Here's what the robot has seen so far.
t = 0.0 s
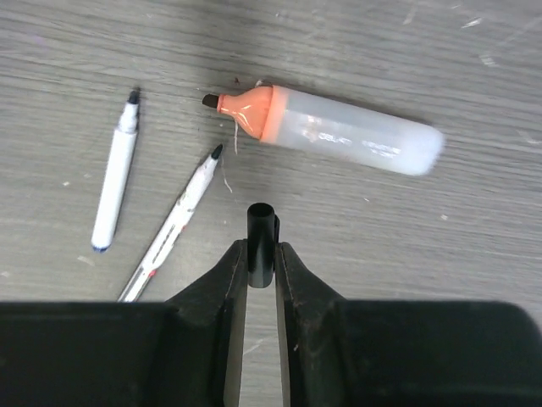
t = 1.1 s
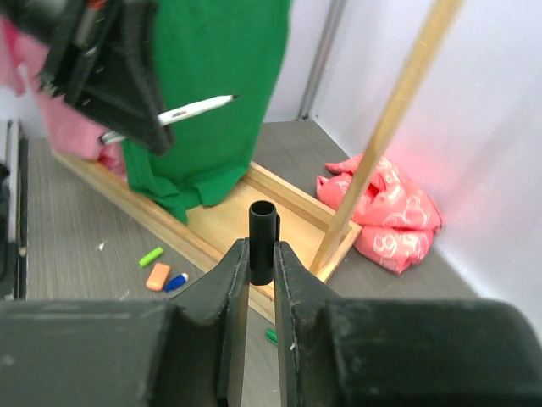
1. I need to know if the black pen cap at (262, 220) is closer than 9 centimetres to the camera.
no
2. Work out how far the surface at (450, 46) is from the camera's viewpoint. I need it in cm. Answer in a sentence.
The depth is 61.7 centimetres.
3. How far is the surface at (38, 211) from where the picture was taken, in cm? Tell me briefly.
Looks like 54.7 centimetres.
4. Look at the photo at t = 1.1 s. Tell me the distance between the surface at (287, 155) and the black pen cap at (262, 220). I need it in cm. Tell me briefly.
Approximately 69.9 centimetres.
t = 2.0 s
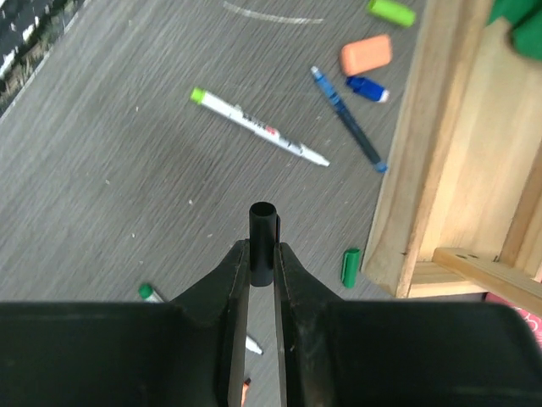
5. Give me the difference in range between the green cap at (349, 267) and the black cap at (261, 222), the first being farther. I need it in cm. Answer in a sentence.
That's about 20.2 centimetres.
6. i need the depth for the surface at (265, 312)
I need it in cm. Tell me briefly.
Around 32.1 centimetres.
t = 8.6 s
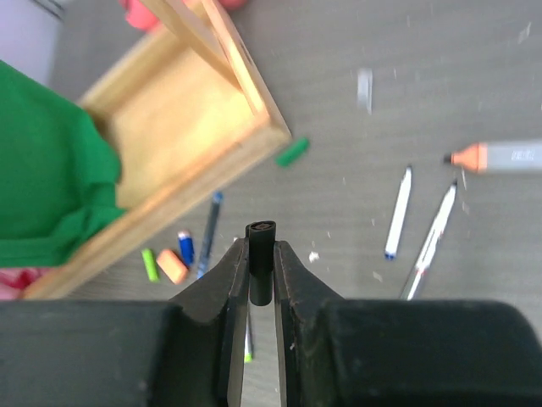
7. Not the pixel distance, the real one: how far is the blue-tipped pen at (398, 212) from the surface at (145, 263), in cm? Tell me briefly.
Close to 32.3 centimetres.
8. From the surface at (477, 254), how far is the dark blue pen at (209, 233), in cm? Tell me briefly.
Approximately 27.1 centimetres.
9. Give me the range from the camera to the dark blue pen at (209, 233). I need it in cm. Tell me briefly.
Somewhere near 39.6 centimetres.
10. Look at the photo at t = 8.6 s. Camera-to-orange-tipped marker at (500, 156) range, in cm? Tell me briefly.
26.5 centimetres.
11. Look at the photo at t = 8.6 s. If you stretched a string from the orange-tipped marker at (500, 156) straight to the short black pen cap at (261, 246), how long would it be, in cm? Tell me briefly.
About 23.7 centimetres apart.
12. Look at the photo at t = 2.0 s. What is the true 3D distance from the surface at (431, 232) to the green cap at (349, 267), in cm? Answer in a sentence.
My estimate is 11.0 centimetres.
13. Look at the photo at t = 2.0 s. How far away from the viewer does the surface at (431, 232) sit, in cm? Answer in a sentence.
The surface at (431, 232) sits about 36.6 centimetres away.
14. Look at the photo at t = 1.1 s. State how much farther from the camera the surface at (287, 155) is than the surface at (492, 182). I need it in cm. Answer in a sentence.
The surface at (287, 155) is farther by 22.8 centimetres.
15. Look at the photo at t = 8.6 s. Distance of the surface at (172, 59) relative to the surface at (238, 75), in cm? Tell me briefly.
Approximately 17.5 centimetres.
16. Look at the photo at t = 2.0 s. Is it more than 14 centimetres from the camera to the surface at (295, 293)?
no
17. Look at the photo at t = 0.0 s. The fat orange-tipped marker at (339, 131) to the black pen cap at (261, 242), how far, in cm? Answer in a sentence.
They're about 5.5 centimetres apart.
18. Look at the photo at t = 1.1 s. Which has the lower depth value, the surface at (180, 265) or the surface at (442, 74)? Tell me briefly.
the surface at (180, 265)
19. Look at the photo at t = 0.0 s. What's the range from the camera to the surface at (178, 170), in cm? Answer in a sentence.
That's 15.8 centimetres.
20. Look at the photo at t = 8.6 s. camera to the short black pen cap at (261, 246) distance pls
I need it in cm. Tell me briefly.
Somewhere near 13.6 centimetres.
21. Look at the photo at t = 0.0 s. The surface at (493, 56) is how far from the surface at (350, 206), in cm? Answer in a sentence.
It comes to 8.8 centimetres.
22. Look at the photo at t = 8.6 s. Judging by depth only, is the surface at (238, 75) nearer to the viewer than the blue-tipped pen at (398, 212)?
no
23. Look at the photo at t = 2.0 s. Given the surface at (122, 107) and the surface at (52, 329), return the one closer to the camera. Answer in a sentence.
The surface at (52, 329) is nearer.
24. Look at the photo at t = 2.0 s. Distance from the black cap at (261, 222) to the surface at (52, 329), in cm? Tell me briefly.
Just about 10.1 centimetres.
